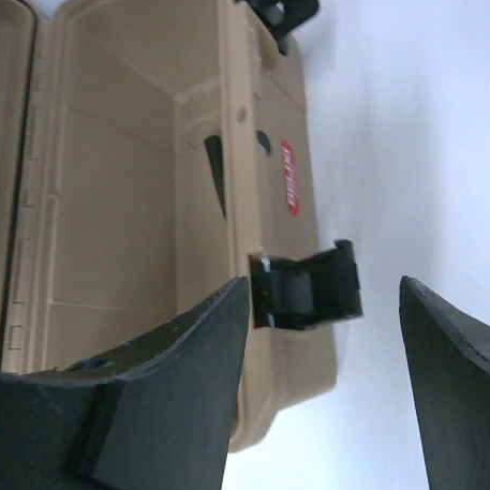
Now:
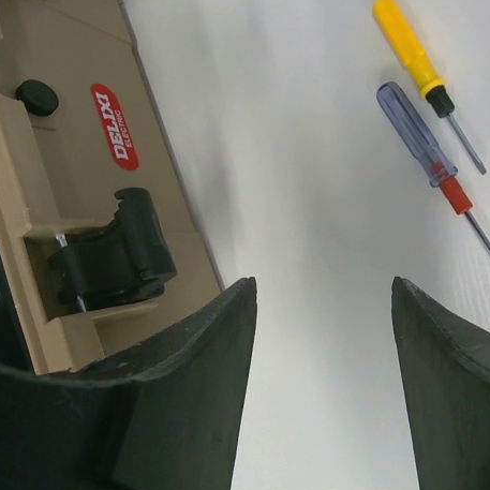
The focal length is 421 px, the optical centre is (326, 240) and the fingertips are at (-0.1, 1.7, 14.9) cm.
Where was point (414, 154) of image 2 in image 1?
out of view
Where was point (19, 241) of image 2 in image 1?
[246, 257]
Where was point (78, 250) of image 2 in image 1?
[280, 276]
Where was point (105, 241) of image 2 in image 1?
[294, 273]
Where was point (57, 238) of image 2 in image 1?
[262, 261]
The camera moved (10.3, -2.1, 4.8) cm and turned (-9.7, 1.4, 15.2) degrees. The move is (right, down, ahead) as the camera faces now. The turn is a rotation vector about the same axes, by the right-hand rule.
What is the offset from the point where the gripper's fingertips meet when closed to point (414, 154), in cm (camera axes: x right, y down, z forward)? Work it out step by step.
Same point in image 1: out of view, so can't triangulate
Estimated depth ~ 29.0 cm
Right of the camera = (x - centre x) * depth / focal length = (414 - 326) * 29.0 / 421 = 6.1 cm
Down from the camera = (y - centre y) * depth / focal length = (154 - 240) * 29.0 / 421 = -5.9 cm
Offset = (right, down, depth) - fingertips = (6.1, -5.9, 29.0) - (-0.1, 1.7, 14.9) = (6.2, -7.6, 14.1) cm
If I closed now, would that point be between the fingertips? no
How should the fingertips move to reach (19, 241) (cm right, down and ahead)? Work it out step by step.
Same point in image 1: (246, 257)
Lens distortion: small
Without the rotation = (246, 257) rotated by (9.7, -1.4, -15.2) degrees = (233, 208)
Disparity in x = 233 - 19 = 214 px
Pixels from centre = 233 - 326 = -93 px
Depth = (focal length * move right - pixels from centre * move ahead) / disparity = (421 * 10.3 - (-93) * 4.8) / 214 = (4336.3 - (-446.4)) / 214 = 4782.7 / 214 = 22.3 cm
Right of the camera ~ -16.5 cm
Down from the camera ~ 0.0 cm
Offset = (right, down, depth) - fingertips = (-16.5, 0.0, 22.3) - (-0.1, 1.7, 14.9) = (-16.4, -1.7, 7.4) cm
If I closed now, would that point be between the fingertips? no
